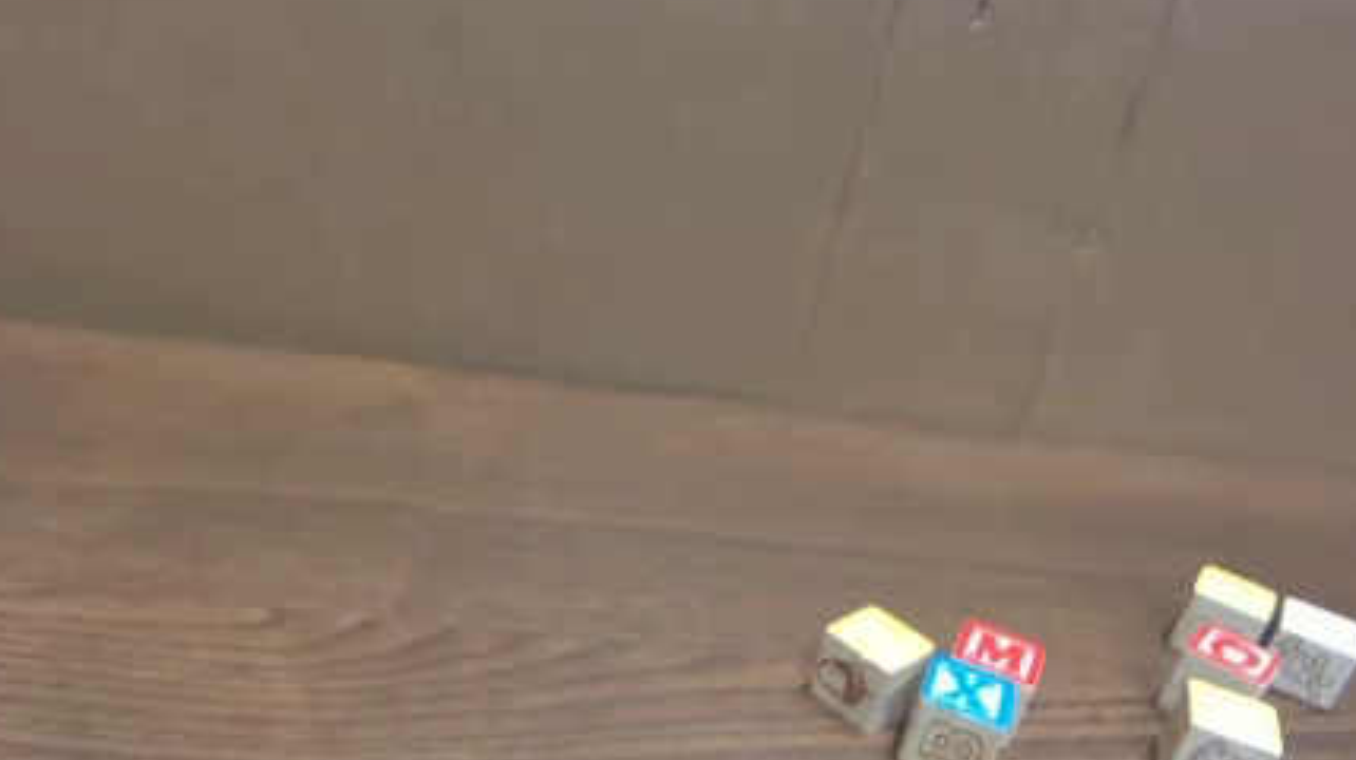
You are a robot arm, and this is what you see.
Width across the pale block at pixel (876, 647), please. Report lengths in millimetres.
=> Somewhere near 36 millimetres.
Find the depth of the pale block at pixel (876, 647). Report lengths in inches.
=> It's about 14.5 inches away.
